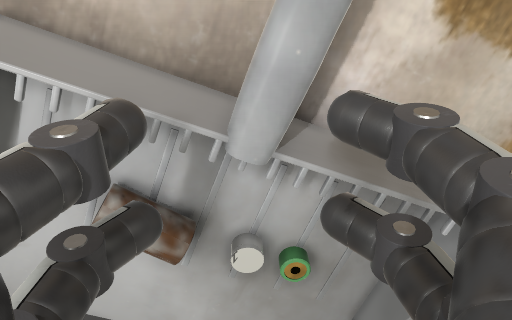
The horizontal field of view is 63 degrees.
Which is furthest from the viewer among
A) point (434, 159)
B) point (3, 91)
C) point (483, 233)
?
point (3, 91)

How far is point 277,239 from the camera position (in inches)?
9.69

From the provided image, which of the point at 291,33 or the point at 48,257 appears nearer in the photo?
the point at 48,257

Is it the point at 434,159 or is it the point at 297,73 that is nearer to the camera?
the point at 434,159

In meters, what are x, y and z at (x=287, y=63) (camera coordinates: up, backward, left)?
(0.033, -0.143, -0.011)

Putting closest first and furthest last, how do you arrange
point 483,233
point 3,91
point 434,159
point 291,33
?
point 483,233, point 434,159, point 291,33, point 3,91

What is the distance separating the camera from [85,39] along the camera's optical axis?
19.0 cm

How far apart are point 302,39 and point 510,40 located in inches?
4.79

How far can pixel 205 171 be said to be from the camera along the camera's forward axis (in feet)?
0.729

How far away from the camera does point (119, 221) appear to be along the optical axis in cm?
13.1

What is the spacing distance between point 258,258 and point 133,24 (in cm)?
13.7

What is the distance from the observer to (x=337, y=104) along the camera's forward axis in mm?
121

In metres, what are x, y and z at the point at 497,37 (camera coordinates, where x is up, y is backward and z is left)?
(0.058, -0.197, -0.114)

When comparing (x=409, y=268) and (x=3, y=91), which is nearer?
(x=409, y=268)

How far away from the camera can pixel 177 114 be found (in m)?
0.164

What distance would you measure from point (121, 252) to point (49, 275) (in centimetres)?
2.2

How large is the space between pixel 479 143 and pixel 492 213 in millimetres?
25

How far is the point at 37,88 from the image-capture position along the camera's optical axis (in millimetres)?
197

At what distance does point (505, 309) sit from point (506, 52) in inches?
7.40

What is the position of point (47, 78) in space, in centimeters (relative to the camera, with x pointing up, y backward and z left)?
(2.9, -15.0, 7.5)

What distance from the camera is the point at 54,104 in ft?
0.508

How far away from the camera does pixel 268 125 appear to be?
0.156 m

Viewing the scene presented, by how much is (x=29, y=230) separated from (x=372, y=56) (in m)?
0.165
